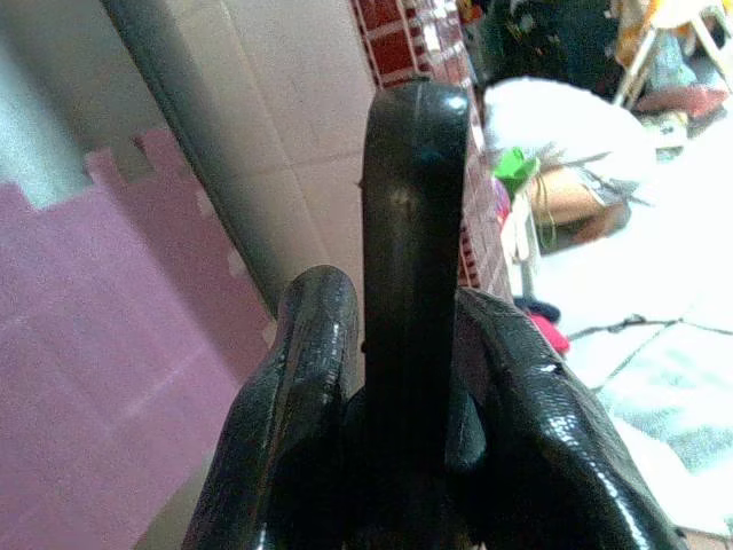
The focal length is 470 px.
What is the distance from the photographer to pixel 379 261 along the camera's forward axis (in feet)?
0.198

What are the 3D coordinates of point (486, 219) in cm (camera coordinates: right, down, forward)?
(18.7, -8.4, 74.0)

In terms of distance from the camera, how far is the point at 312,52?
612 mm

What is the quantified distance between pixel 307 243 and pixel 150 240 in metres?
0.278

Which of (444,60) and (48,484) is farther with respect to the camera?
(444,60)

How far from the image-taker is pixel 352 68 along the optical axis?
59.9cm

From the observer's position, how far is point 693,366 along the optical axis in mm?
1064

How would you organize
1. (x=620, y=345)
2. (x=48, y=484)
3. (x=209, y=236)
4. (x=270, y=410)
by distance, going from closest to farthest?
(x=270, y=410), (x=48, y=484), (x=209, y=236), (x=620, y=345)

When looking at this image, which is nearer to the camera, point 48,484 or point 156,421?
point 48,484

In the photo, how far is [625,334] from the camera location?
1.208m

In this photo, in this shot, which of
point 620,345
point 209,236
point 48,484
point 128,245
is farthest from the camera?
point 620,345

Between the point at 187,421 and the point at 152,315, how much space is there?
0.152 metres

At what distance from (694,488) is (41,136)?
3.814 ft

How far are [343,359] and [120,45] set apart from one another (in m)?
0.692

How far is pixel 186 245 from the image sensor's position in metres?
0.656

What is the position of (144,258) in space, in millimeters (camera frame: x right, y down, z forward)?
(-287, -18, 598)

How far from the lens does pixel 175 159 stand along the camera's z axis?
655 mm

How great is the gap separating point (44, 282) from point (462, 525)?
560 mm

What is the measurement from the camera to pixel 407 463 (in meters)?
0.061

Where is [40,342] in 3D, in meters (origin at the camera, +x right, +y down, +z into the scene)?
(-0.342, 0.073, 0.486)

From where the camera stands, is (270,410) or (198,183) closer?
(270,410)

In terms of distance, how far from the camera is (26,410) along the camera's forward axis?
471 mm

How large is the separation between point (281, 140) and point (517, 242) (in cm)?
61.3
